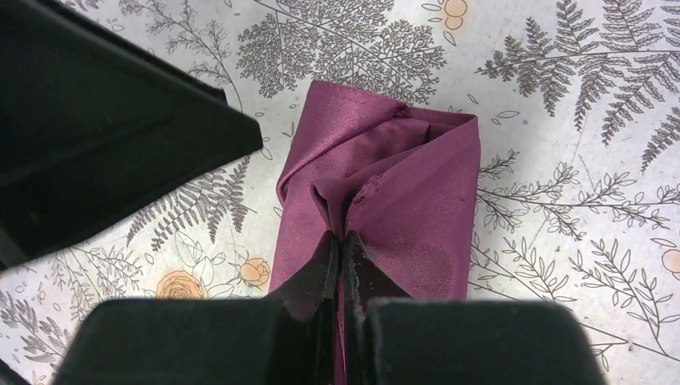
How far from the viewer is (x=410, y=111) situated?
161 millimetres

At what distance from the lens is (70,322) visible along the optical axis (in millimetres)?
240

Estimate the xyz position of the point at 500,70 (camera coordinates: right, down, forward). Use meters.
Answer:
(0.075, -0.060, 0.165)

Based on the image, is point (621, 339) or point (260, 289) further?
point (260, 289)

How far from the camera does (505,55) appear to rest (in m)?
0.17

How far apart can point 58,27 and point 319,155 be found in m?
0.10

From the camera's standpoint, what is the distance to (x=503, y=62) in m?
0.17

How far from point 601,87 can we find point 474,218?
3.15 inches

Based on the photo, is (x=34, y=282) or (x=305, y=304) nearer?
(x=305, y=304)

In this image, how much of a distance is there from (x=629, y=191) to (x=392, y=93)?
115mm

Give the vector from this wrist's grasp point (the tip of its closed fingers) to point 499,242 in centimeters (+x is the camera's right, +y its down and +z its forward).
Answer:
(7.4, 0.3, 1.4)

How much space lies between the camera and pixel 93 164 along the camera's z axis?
0.10m

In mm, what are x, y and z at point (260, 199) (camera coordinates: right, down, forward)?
(-48, 2, 200)

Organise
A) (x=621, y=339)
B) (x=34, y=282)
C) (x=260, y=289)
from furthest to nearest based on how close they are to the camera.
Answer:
1. (x=34, y=282)
2. (x=260, y=289)
3. (x=621, y=339)

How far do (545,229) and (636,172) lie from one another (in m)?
0.04

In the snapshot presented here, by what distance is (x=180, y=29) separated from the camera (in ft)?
0.72

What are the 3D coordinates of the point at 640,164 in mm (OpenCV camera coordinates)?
(128, -14, 148)

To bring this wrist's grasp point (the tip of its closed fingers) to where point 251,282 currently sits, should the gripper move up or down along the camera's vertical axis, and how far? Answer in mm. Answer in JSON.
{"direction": "down", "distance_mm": 31}

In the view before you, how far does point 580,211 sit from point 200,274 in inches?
8.09

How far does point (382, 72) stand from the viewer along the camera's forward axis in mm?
182

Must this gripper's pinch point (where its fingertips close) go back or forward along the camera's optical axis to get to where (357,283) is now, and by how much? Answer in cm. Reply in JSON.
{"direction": "back", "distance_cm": 6.1}

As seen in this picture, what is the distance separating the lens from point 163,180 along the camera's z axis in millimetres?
114

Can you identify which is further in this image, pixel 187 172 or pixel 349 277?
pixel 187 172

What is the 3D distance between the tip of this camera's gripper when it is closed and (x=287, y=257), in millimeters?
44

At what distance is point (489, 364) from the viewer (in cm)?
3.0

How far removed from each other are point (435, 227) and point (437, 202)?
1.0 centimetres

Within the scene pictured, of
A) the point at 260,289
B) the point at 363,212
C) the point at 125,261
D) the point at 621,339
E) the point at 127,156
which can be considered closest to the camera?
the point at 127,156
